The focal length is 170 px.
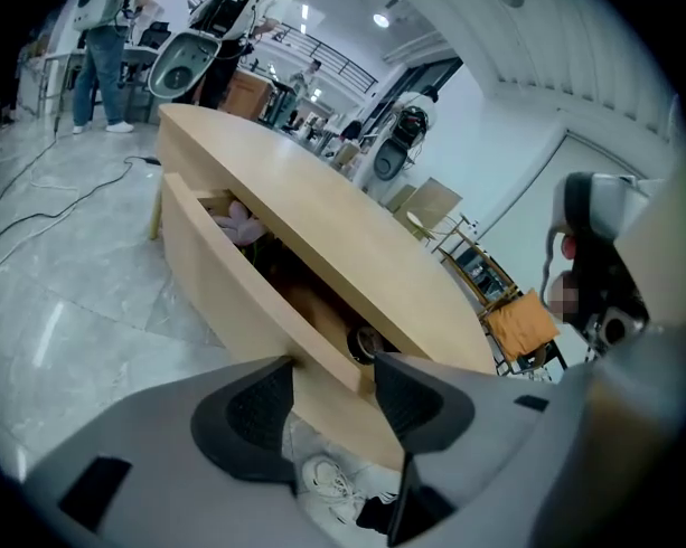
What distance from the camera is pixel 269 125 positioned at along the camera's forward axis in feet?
7.557

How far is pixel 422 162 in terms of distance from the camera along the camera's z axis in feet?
6.888

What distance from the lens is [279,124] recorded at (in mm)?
2559

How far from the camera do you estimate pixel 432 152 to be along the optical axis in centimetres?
198.5

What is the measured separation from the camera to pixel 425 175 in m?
2.023

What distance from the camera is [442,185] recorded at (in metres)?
1.782

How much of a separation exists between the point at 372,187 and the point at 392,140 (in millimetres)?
598

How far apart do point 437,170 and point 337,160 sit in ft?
5.905

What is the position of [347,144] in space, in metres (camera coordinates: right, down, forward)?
(0.100, -2.374, 2.662)

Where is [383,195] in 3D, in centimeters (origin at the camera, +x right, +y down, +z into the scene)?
(52.3, -101.5, 203.7)

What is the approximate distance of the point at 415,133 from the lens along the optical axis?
138.2 centimetres

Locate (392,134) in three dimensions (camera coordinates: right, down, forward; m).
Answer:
(0.536, -1.482, 1.471)

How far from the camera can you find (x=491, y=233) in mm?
1456

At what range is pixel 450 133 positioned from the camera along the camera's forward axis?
1.768 metres

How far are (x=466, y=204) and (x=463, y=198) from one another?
0.080m

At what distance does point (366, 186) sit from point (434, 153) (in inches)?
46.81
